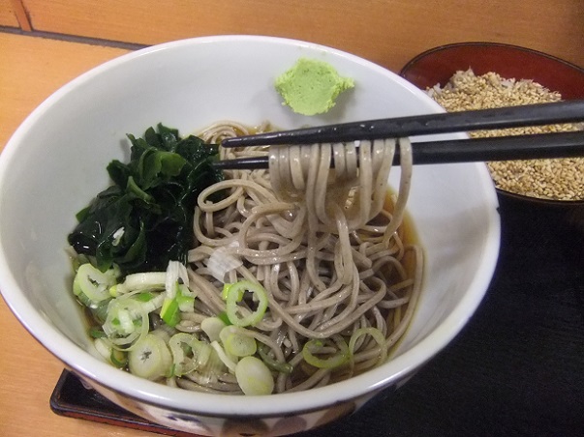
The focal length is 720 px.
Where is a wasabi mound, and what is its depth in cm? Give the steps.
Location: (311, 86)
Edge pixels: (276, 89), (353, 83)
Apparent span = sqrt((353 - 276)^2 + (89 - 83)^2) = 77 px
Actual span: about 2.9 cm
Distance = focal length * actual span / apparent span = 720 * 2.9 / 77 = 27.1 cm
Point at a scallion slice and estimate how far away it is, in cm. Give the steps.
Location: (241, 311)
Edge pixels: (239, 281), (251, 325)
Apparent span = sqrt((251 - 239)^2 + (325 - 281)^2) = 46 px
Actual span: about 1.5 cm
Distance = focal length * actual span / apparent span = 720 * 1.5 / 46 = 23.5 cm
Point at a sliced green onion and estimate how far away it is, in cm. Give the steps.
Location: (126, 321)
Edge pixels: (120, 346), (131, 298)
Apparent span = sqrt((131 - 120)^2 + (346 - 298)^2) = 49 px
Actual span: about 1.6 cm
Distance = focal length * actual span / apparent span = 720 * 1.6 / 49 = 23.5 cm
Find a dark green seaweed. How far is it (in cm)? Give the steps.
Location: (147, 203)
Edge pixels: (99, 267), (198, 139)
Apparent span = sqrt((198 - 99)^2 + (267 - 139)^2) = 162 px
Actual span: about 5.6 cm
Distance = focal length * actual span / apparent span = 720 * 5.6 / 162 = 24.9 cm
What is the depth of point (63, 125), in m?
0.242
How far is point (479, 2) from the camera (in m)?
0.316
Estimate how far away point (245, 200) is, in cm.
26.5
